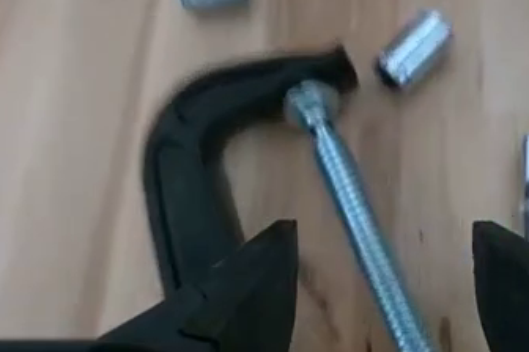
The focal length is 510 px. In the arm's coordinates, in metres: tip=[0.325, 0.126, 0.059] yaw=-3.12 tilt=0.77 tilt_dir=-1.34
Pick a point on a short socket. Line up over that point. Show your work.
Short socket: at (414, 52)
Going straight down, the gripper lands at: (403, 269)
Error right in the picture ≈ 0.008 m
Error up in the picture ≈ 0.071 m
Picture right, in the arm's axes = (cos(yaw), sin(yaw)) = (cos(-3.12), sin(-3.12)) = (-1.000, -0.022)
Picture up, in the arm's axes = (-sin(yaw), cos(yaw)) = (0.022, -1.000)
Move = error right × picture right + error up × picture up = 0.008 × (-1.000, -0.022) + 0.071 × (0.022, -1.000) = (-0.006, -0.071) m
Target = tip + move = (0.325, 0.126) + (-0.006, -0.071) = (0.319, 0.055) m
Length of the move = √((-0.006)² + (-0.071)²) = 0.071 m
Lined up before the move (within 0.02 m)? 0.071 ≥ 0.02, so no
